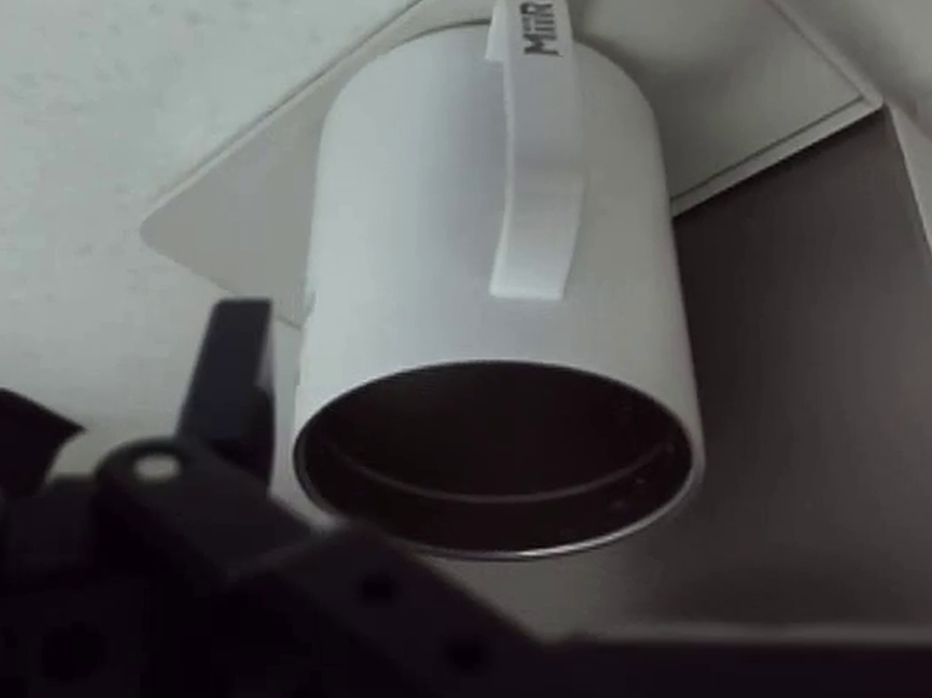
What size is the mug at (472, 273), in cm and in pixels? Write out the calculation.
Physical span ≈ 12.3 cm
Edges: (438, 31), (513, 554)
Apparent span = sqrt((513 - 438)^2 + (554 - 31)^2) = 528 px
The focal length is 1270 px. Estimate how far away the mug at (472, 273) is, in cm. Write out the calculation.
Distance = focal length * physical span / apparent span = 1270 * 12.3 / 528 = 29.6 cm
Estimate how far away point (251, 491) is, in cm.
11.3
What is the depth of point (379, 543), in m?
0.097
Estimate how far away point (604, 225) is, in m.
0.257
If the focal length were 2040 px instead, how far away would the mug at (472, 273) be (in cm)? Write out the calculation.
Distance = focal length * physical span / apparent span = 2040 * 12.3 / 528 = 47.5 cm
